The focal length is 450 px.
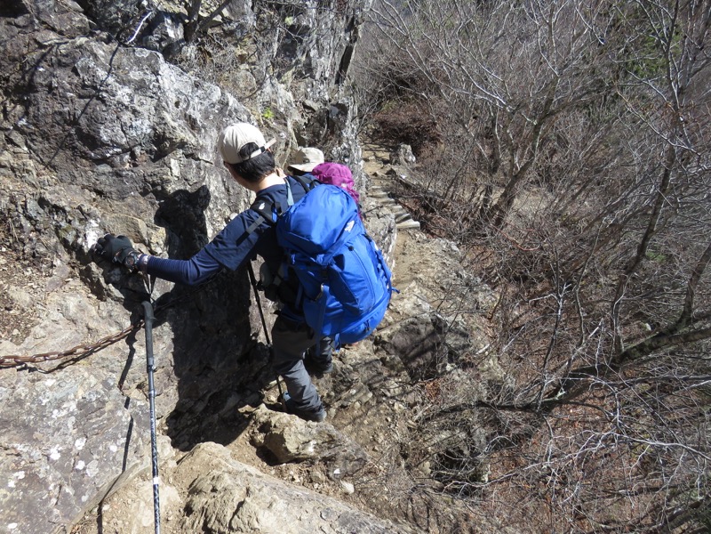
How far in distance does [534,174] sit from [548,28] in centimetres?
268

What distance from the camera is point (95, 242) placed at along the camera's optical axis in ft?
9.48

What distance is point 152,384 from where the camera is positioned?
2.59 meters

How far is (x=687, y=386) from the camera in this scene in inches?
156

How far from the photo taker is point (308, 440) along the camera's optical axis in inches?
137

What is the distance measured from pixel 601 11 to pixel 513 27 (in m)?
1.52

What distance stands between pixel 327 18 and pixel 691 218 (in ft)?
17.3

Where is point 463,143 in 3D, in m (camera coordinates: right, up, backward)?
(2.39, 2.72, -9.87)

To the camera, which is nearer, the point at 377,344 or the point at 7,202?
the point at 7,202

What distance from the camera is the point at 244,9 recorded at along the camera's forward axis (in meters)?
4.57

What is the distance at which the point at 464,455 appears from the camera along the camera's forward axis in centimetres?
472

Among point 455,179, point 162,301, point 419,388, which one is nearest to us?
point 162,301

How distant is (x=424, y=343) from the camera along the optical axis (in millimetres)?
5277

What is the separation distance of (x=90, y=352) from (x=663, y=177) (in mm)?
5359

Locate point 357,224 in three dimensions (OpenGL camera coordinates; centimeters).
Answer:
(1, 26, -275)

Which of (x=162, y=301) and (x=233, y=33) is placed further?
(x=233, y=33)

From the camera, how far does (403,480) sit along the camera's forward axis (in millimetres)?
3691

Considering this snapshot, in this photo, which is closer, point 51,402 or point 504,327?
point 51,402

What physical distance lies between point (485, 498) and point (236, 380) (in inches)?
109

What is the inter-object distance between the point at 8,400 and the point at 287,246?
1.62 m

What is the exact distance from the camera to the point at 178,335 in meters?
3.15

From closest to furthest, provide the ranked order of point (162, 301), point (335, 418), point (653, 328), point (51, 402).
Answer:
point (51, 402) < point (162, 301) < point (335, 418) < point (653, 328)

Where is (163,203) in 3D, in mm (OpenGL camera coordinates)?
(-1371, 453, -3182)
